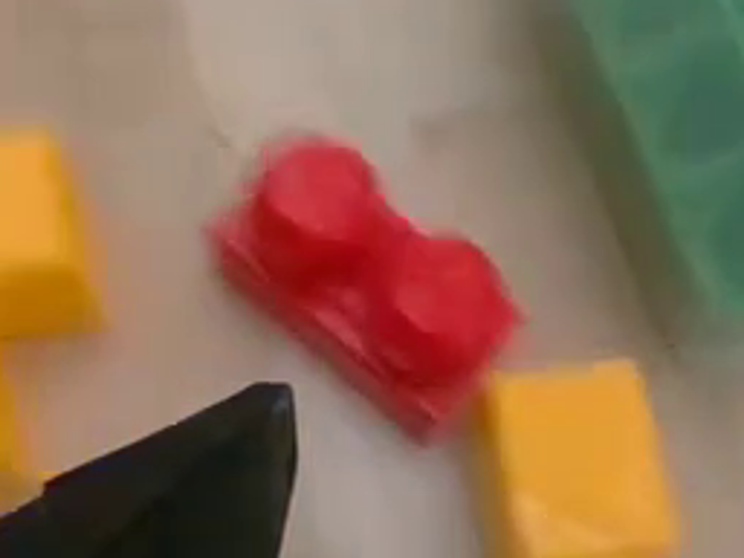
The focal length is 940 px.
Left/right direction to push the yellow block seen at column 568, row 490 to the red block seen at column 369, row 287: left.
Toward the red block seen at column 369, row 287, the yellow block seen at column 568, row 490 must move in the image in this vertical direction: up.
